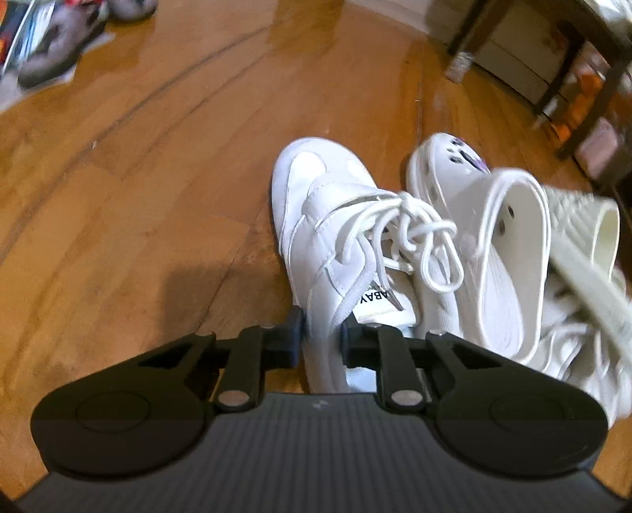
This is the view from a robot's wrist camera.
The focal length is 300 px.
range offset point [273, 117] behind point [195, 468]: 27.3 centimeters.
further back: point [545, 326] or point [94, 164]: Point [94, 164].
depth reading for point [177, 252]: 20.0 centimeters.
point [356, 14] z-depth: 74.2 centimeters.
